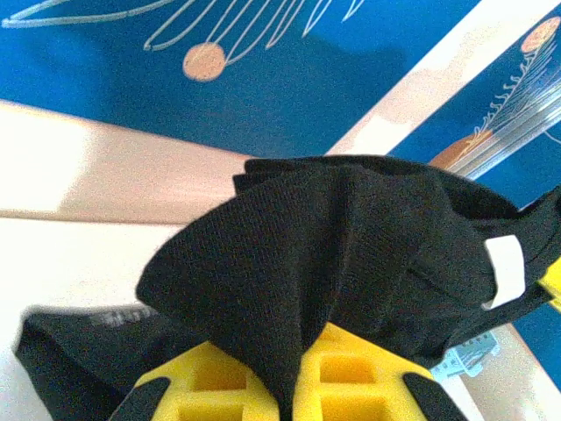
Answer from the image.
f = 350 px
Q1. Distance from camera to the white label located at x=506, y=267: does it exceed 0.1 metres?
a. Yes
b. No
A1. a

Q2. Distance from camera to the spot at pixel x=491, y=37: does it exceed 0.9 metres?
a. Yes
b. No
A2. b

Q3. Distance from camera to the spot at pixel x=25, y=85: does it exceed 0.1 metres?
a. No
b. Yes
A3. b

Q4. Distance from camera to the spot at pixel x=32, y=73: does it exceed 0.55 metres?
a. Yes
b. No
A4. b

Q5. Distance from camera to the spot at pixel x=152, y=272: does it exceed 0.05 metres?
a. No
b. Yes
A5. b

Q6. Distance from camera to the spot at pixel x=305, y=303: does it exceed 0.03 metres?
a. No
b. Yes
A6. b

